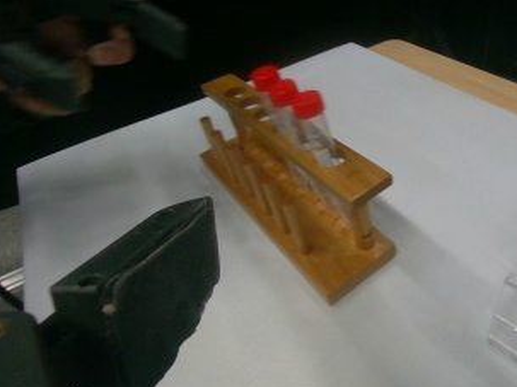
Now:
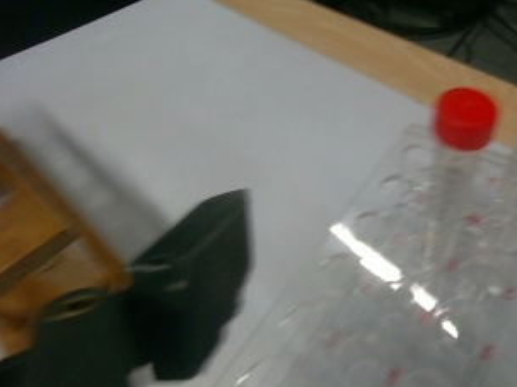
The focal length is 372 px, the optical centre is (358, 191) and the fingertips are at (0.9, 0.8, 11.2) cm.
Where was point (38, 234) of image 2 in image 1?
[376, 177]
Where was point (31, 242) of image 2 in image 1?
[374, 181]
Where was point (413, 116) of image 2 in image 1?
out of view
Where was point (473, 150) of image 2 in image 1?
out of view
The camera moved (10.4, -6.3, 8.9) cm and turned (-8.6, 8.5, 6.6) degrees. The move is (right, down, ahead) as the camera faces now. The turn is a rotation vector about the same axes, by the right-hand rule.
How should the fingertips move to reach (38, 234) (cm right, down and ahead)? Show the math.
Same point in image 1: (376, 177)
Lens distortion: small
Without the rotation = (376, 177) rotated by (8.6, -8.5, -6.6) degrees = (315, 121)
Shift in x = 315 − 38 = 277 px
Pixels from centre = 315 − 358 = -43 px
Depth = (focal length × move right − pixels from centre × move ahead) ÷ shift = (372 × 10.4 − (-43) × 8.9) ÷ 277 = (3868.8 − (-382.7)) ÷ 277 = 4251.5 ÷ 277 = 15.3 cm
Right of the camera = (x − centre x) × depth ÷ focal length = (38 − 358) × 15.3 ÷ 372 = -13.2 cm
Down from the camera = (y − centre y) × depth ÷ focal length = (234 − 191) × 15.3 ÷ 372 = 1.8 cm
Offset = (right, down, depth) − fingertips = (-13.2, 1.8, 15.3) − (0.9, 0.8, 11.2) = (-14.1, 1.0, 4.1) cm
Would the fingertips close on that exact spot? no
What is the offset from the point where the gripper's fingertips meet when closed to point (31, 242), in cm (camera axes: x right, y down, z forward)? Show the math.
Same point in image 1: (374, 181)
Lens distortion: small
Without the rotation = (374, 181) rotated by (8.6, -8.5, -6.6) degrees = (314, 126)
Shift in x = 314 − 31 = 283 px
Pixels from centre = 314 − 358 = -44 px
Depth = (focal length × move right − pixels from centre × move ahead) ÷ shift = (372 × 10.4 − (-44) × 8.9) ÷ 283 = (3868.8 − (-391.6)) ÷ 283 = 4260.4 ÷ 283 = 15.1 cm
Right of the camera = (x − centre x) × depth ÷ focal length = (31 − 358) × 15.1 ÷ 372 = -13.3 cm
Down from the camera = (y − centre y) × depth ÷ focal length = (242 − 191) × 15.1 ÷ 372 = 2.1 cm
Offset = (right, down, depth) − fingertips = (-13.3, 2.1, 15.1) − (0.9, 0.8, 11.2) = (-14.2, 1.3, 3.9) cm
Would the fingertips close on that exact spot? no
